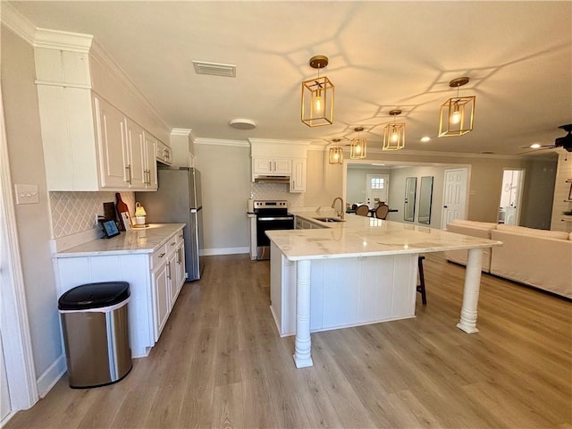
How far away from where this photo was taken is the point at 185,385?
5.33 feet

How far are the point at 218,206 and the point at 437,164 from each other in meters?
5.54

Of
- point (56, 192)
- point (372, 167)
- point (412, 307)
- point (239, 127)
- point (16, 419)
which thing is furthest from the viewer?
point (372, 167)

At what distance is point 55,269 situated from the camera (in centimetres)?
169

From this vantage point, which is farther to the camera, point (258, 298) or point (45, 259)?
point (258, 298)

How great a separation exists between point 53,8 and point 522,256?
5311 millimetres

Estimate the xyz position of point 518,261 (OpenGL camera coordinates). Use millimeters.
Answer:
(3277, -660, -3336)

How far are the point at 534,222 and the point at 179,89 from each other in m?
10.0

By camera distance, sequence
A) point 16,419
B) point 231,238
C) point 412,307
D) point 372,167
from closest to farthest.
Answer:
point 16,419, point 412,307, point 231,238, point 372,167

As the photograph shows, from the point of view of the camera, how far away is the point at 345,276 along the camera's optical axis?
2293mm

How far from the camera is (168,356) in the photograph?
191 centimetres

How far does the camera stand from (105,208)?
2410 millimetres

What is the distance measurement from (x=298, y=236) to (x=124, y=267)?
1.44 m

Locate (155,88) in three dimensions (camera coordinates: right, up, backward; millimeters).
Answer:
(-1300, 1256, -2354)

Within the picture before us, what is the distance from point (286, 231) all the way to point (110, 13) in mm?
2025

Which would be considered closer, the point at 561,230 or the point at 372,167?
the point at 561,230

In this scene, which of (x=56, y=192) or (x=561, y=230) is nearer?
(x=56, y=192)

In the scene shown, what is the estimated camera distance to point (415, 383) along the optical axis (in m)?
1.64

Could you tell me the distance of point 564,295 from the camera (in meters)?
2.90

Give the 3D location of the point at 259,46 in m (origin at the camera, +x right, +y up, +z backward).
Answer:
(-0.19, 1.20, -1.70)

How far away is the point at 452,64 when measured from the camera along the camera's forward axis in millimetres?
1934

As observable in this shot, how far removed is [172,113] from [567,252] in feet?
17.1

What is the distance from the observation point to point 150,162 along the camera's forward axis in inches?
112
